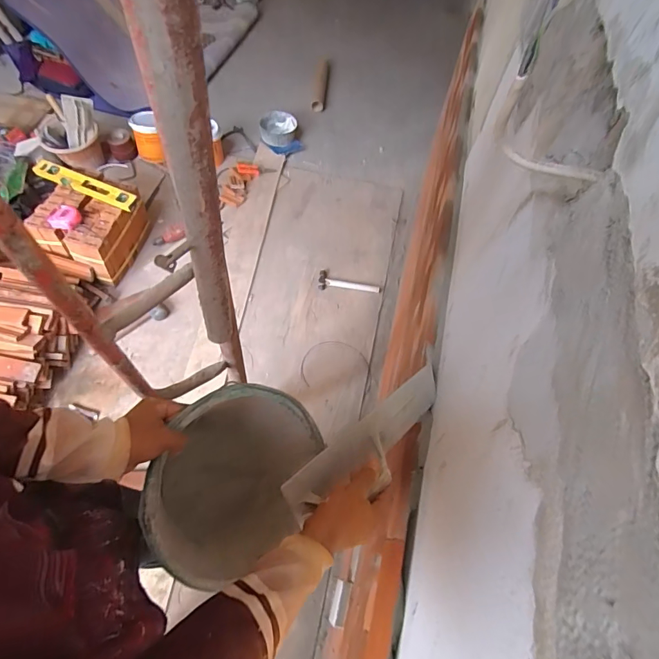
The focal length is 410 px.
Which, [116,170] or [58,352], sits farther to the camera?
[116,170]

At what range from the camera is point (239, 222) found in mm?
1850

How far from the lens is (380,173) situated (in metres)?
2.040

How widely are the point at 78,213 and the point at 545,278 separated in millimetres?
1580

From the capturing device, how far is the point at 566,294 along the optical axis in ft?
1.086

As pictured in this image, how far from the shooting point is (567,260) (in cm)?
34.2

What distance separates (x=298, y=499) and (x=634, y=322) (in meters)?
0.418

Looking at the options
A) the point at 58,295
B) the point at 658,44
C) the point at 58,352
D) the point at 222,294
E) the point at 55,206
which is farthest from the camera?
the point at 55,206

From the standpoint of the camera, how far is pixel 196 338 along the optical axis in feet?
4.977

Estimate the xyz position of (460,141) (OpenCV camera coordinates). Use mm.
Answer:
(335, -479, 1056)

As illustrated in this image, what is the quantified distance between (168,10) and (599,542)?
1.356 feet

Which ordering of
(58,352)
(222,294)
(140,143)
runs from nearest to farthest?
(222,294)
(58,352)
(140,143)

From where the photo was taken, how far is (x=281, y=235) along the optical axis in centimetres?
184.0

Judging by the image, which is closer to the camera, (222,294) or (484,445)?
(484,445)

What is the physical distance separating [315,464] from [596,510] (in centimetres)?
35.7

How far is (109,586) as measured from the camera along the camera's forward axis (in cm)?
43.8

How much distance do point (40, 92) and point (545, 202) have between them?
2576 millimetres

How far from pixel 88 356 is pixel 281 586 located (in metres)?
1.346

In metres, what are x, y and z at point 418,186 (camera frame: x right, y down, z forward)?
(0.418, -0.668, 1.932)

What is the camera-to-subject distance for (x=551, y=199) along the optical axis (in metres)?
0.439

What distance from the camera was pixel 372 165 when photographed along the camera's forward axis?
2.067 meters

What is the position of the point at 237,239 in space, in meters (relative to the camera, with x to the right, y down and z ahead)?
(-0.407, -0.397, 1.805)

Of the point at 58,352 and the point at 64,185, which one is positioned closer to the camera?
the point at 58,352
